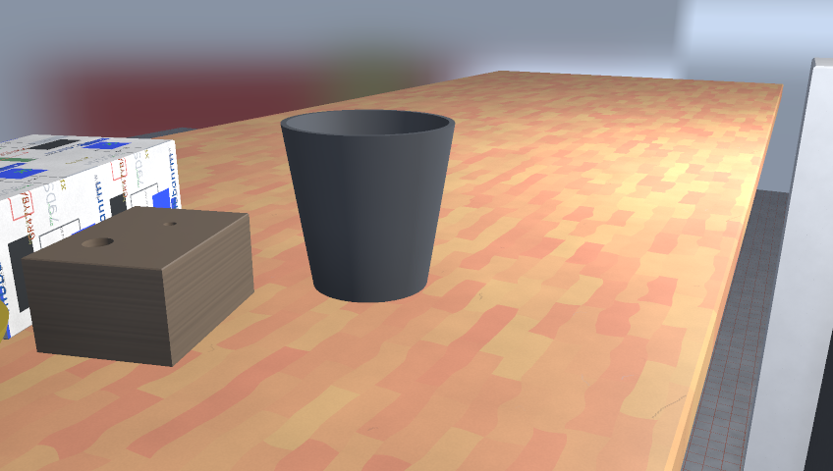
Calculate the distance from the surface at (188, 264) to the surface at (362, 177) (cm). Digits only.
8.7
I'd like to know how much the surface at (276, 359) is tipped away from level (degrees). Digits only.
0
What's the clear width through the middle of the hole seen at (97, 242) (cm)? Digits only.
1.3
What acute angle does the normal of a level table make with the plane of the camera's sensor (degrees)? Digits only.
18
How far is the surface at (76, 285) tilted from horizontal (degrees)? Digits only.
90
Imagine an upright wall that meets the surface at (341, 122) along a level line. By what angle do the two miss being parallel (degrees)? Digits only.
9
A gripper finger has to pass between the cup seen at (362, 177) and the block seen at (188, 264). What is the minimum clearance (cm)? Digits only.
2.5
